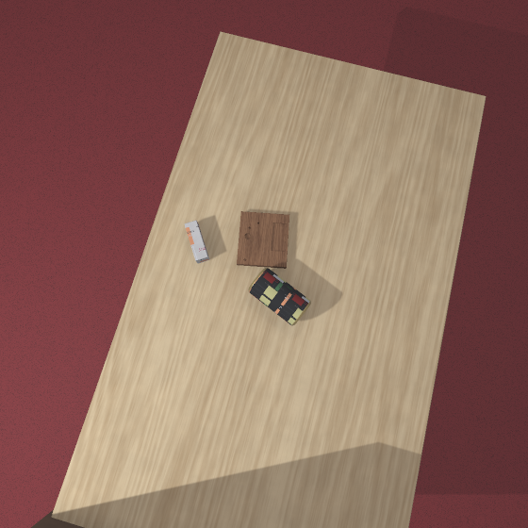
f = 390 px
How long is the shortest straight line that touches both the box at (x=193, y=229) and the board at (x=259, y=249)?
Approximately 6.1cm

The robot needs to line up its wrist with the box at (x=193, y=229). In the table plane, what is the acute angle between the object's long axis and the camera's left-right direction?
Approximately 71°

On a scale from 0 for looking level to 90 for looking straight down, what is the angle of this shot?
Approximately 78°

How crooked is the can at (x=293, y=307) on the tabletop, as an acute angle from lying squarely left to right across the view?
Approximately 38°

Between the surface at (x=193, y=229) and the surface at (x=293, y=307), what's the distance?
Approximately 27.6cm

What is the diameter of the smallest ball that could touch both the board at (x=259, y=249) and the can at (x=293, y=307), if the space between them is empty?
Approximately 1.1cm

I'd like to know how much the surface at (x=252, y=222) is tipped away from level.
Approximately 1°

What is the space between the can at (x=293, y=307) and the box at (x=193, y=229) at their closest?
Approximately 11.3cm

